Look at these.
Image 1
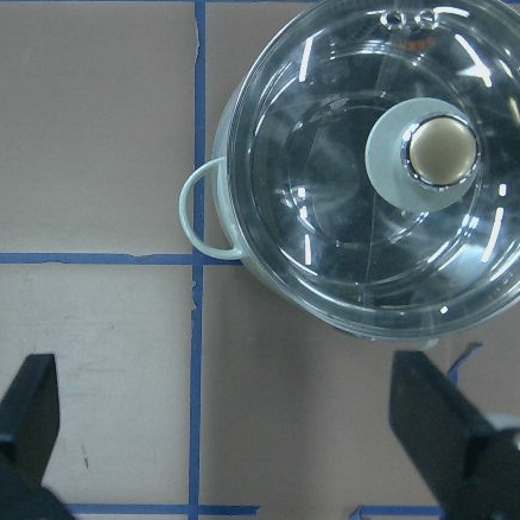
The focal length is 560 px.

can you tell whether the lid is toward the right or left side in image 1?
right
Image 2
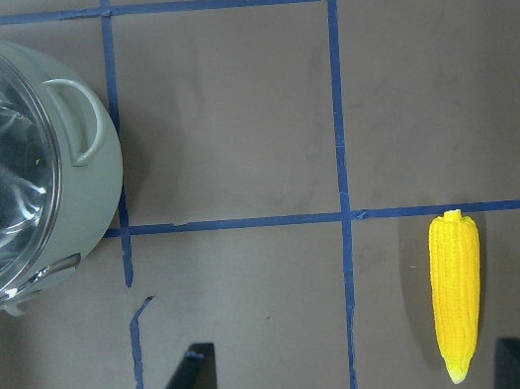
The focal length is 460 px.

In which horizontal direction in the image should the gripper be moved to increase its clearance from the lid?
right
